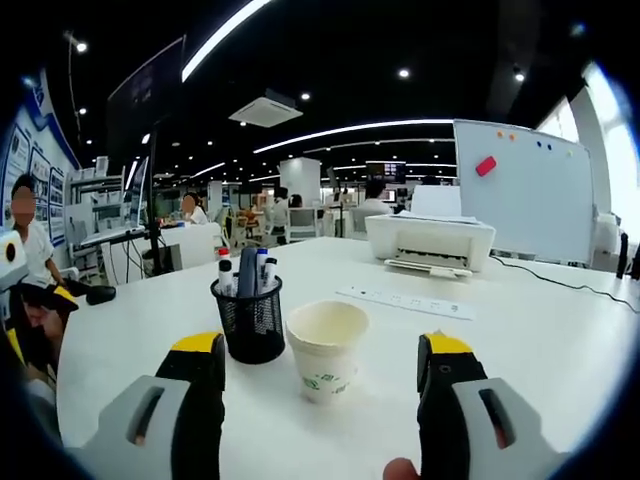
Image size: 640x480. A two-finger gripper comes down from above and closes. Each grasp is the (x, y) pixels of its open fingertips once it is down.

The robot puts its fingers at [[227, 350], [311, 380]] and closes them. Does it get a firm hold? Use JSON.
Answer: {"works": false, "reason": "slips"}

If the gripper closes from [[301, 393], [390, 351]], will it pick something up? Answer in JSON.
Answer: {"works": false, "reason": "slips"}

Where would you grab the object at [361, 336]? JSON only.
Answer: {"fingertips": [[280, 345], [375, 346]]}

